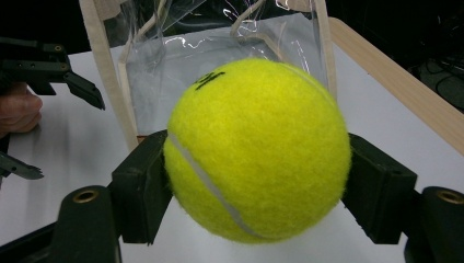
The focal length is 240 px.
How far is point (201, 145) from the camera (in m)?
0.068
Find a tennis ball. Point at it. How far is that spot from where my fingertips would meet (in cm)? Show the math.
Where the fingertips would meet: pixel (250, 145), depth ≈ 11.2 cm
Tennis ball: pixel (258, 151), depth ≈ 6.5 cm
Ahead = object depth - fingertip depth = 6.5 - 11.2 = -4.7 cm
Right of the fingertips ≈ -0.1 cm
Down from the fingertips ≈ -0.1 cm
Distance = sqrt(ahead^2 + right^2 + down^2) = sqrt((-4.7)^2 + (-0.1)^2 + (-0.1)^2) = 4.7 cm
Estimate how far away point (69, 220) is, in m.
0.055
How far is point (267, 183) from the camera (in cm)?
6.5
